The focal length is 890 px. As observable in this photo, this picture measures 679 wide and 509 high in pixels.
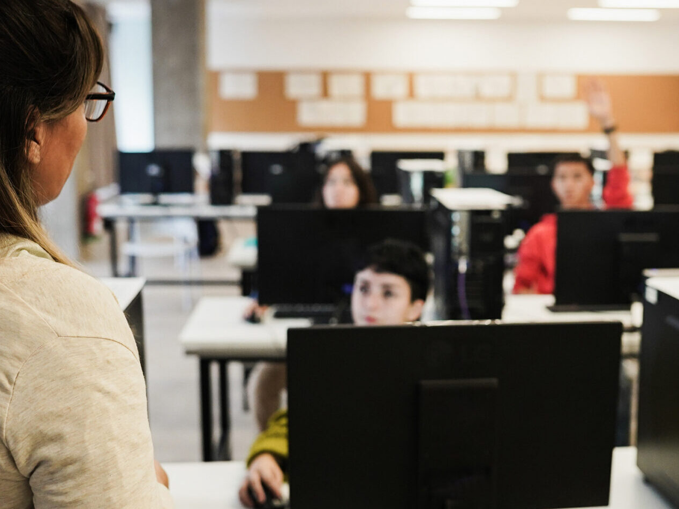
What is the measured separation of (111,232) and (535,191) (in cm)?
308

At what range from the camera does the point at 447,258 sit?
2.97 meters

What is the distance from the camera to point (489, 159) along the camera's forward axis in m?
11.7

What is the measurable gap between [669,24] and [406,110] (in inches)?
146

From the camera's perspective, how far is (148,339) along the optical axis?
5.42 metres

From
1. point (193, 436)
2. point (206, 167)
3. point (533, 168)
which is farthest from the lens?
point (206, 167)

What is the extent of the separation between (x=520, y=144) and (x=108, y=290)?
11448 mm

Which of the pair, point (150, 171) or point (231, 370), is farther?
point (150, 171)

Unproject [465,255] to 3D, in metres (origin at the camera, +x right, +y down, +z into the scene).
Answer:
(0.42, 0.00, 2.91)

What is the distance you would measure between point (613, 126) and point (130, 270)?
12.3 feet

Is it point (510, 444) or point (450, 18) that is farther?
point (450, 18)

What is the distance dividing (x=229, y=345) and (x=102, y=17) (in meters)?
7.94

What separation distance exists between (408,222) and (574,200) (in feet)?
5.16

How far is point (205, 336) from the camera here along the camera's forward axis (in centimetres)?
295

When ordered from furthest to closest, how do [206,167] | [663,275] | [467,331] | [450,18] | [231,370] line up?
[450,18] > [206,167] > [231,370] > [663,275] > [467,331]

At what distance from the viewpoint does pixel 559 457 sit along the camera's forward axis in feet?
4.67

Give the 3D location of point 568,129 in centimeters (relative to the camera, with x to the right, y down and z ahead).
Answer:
(310, -169, 1182)

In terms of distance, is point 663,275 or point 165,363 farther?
point 165,363

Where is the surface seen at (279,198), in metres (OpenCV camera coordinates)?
(-0.37, -0.35, 5.60)

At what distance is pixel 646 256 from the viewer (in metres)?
2.96

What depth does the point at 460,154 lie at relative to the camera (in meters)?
7.31

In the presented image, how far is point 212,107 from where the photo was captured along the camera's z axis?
11.8 metres

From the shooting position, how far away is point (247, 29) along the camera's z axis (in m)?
11.4
